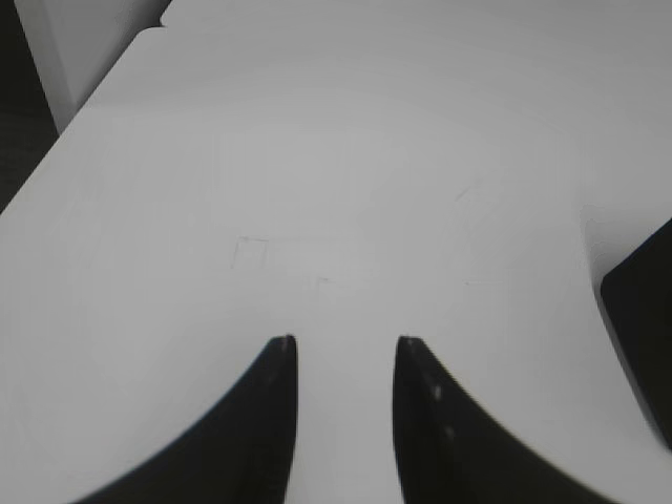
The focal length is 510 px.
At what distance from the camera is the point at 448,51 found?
0.62m

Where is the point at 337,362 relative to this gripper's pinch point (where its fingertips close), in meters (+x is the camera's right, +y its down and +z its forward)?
(-0.003, 0.048, 0.209)

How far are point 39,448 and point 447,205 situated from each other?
330 mm

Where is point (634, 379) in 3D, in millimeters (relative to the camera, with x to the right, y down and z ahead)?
(190, 91, 334)

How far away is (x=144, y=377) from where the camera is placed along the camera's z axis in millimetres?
310

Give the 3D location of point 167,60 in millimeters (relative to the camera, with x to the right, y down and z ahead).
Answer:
(-178, -184, 539)

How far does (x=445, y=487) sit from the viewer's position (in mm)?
73

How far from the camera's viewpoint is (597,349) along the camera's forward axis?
35.0cm

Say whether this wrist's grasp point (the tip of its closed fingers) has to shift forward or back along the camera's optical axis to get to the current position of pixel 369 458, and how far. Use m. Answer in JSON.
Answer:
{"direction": "forward", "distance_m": 0.169}

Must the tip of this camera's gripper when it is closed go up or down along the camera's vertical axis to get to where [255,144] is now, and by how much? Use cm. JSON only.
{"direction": "up", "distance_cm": 11.6}

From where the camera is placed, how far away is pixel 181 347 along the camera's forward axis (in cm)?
32.5

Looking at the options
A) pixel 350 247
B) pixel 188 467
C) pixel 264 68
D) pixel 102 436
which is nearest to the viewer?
pixel 188 467

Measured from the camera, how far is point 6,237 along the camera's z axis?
368mm

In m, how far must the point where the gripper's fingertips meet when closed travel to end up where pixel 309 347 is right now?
0.22

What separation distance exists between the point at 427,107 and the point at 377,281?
0.782 ft

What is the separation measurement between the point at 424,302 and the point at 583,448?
12.8 cm

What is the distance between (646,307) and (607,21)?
54.5 cm

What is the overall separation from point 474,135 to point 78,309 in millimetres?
377

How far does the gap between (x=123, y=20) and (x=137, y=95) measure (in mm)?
99

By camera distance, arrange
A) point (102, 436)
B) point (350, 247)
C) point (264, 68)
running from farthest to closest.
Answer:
point (264, 68) > point (350, 247) > point (102, 436)

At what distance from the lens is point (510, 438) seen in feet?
0.26

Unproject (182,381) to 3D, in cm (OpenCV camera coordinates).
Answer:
(-9.4, 8.7, 31.1)

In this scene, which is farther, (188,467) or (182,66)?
(182,66)

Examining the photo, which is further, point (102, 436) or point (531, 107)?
point (531, 107)

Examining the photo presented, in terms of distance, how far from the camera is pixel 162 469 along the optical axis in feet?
0.22

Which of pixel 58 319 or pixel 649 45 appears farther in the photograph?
pixel 649 45

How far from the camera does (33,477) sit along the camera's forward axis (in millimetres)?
268
